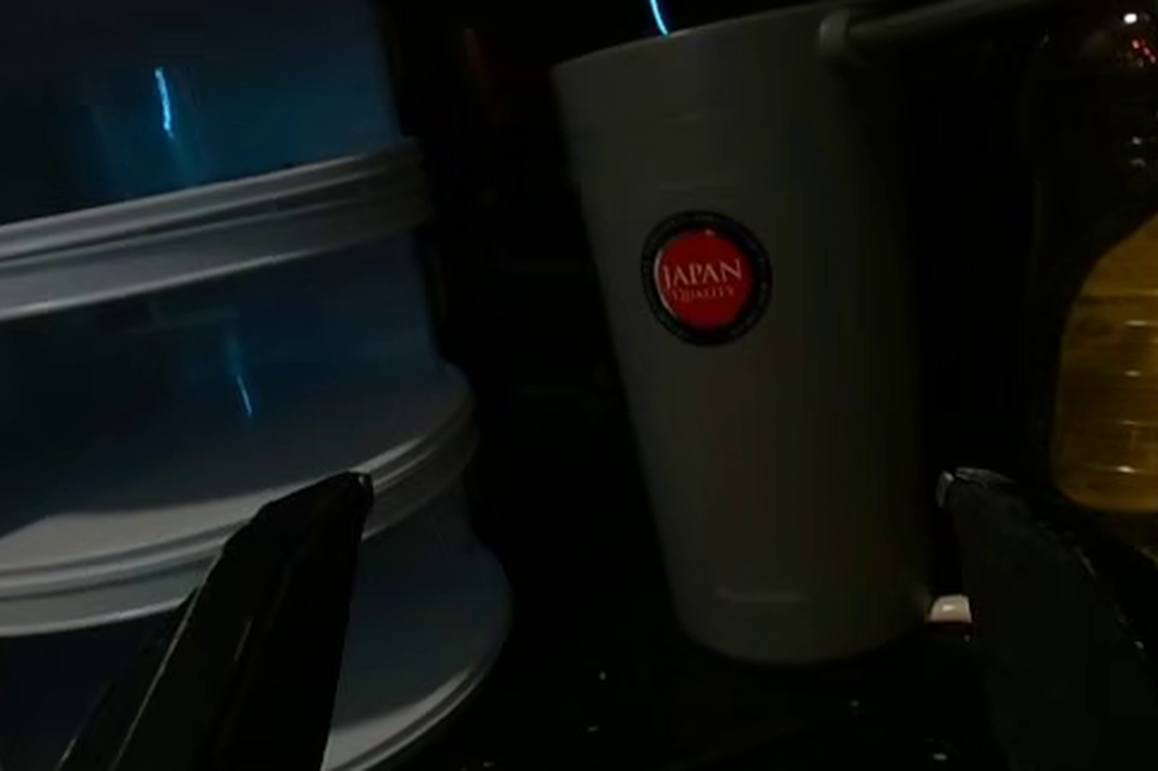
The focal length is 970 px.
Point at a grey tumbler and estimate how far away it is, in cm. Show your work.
Position in the image: (759, 312)
Edges: (699, 30), (844, 654)
Span in the image = √((844 - 699)² + (654 - 30)²) = 641 px
True span ≈ 23.3 cm
Depth = focal length × true span / span in the image = 970 × 23.3 / 641 = 35.3 cm
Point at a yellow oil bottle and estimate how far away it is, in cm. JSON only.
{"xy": [1154, 360], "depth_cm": 35.8}
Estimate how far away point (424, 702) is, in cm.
35.9
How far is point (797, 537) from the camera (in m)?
0.350
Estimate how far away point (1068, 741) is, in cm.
8.1
